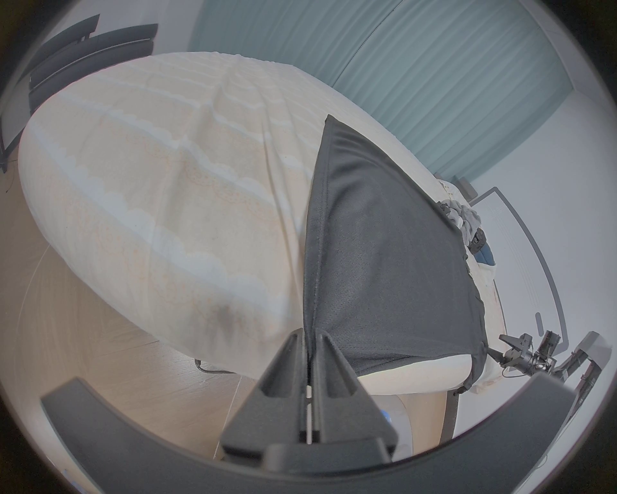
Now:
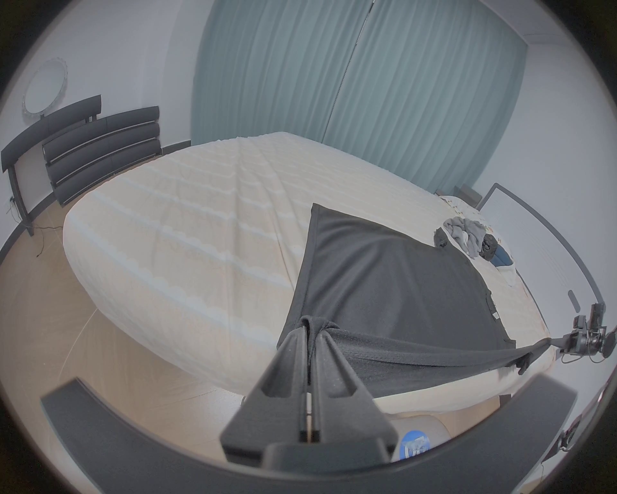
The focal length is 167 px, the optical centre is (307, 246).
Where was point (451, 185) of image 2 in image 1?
[450, 173]
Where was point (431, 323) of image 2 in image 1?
[434, 295]
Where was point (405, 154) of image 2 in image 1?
[415, 126]
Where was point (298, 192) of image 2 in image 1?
[299, 110]
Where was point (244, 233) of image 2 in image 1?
[217, 124]
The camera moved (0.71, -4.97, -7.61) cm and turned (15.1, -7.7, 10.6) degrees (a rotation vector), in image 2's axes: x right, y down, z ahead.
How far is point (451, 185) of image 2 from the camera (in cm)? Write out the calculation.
Match in image 1: (450, 173)
Lens distortion: too large to triangulate
Estimated depth ≈ 143.0 cm
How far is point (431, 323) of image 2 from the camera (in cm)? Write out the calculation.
Match in image 1: (434, 295)
Lens distortion: too large to triangulate
Estimated depth ≈ 22.3 cm
